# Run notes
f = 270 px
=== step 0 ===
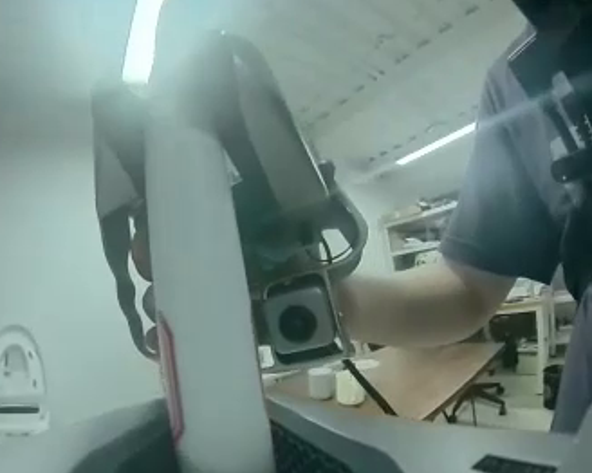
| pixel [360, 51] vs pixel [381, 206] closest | pixel [360, 51] |
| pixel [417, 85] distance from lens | 9.0 ft |
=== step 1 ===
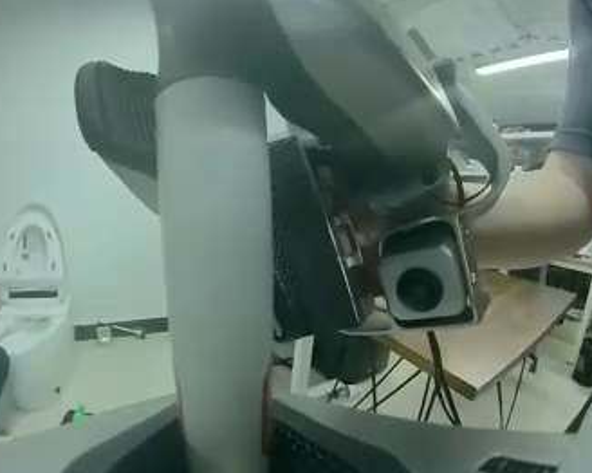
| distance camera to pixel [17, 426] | 2.1 ft |
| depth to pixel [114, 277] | 5.2 ft |
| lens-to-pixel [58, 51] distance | 3.8 ft |
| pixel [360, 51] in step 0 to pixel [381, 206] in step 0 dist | 8.5 ft |
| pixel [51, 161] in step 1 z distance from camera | 4.1 ft |
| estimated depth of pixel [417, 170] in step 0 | 14.6 ft |
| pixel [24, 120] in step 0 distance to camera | 4.7 ft |
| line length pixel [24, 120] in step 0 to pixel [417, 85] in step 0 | 12.4 ft |
